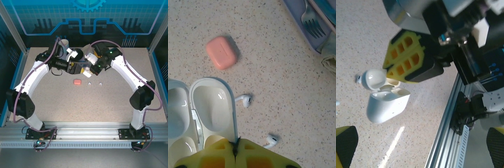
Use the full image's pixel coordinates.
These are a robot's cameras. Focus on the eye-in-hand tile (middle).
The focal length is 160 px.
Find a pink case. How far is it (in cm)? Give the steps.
Position in the image: (221, 52)
Opposite edges: (212, 39), (229, 66)
Span in pixels = √((229 - 212)² + (66 - 39)²) = 32 px
Real span ≈ 5.8 cm
Depth = focal length · real span / span in pixels = 160 · 5.8 / 32 = 29.0 cm
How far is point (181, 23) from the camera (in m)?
0.312
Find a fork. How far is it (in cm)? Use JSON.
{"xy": [311, 19], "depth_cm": 28.9}
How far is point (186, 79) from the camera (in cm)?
30.7
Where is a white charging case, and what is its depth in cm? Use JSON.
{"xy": [175, 111], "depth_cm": 8.0}
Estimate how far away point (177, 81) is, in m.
0.076
